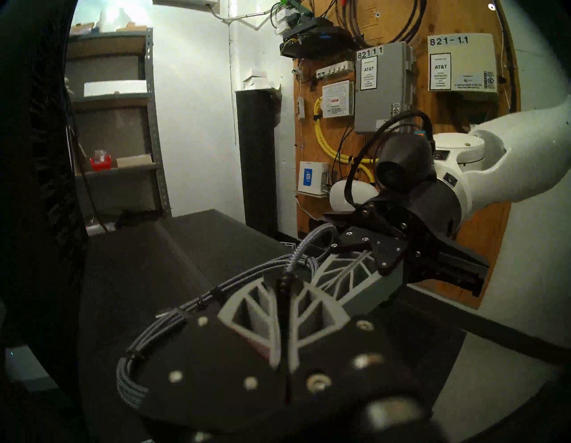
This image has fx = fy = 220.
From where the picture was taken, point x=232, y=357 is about 61 mm away.
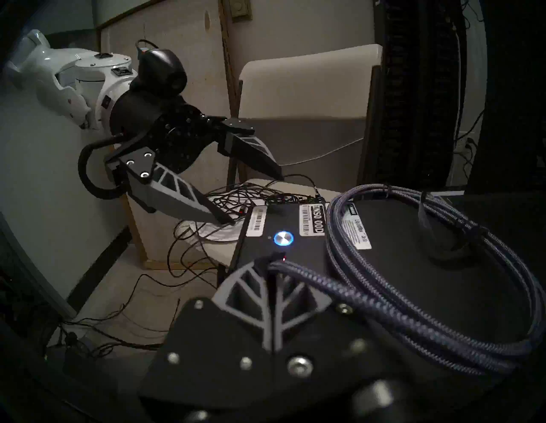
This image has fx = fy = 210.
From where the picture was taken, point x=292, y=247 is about 177 mm away.
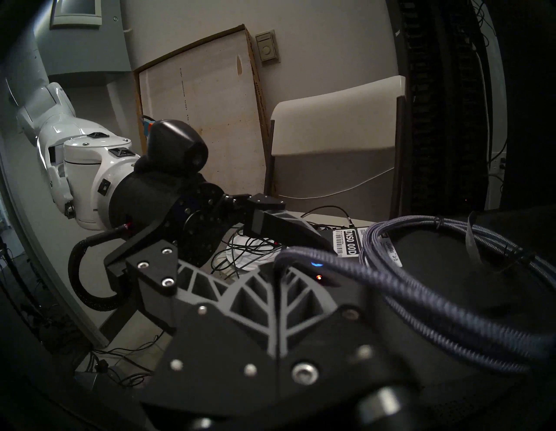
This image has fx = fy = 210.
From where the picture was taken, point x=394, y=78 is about 545 mm away.
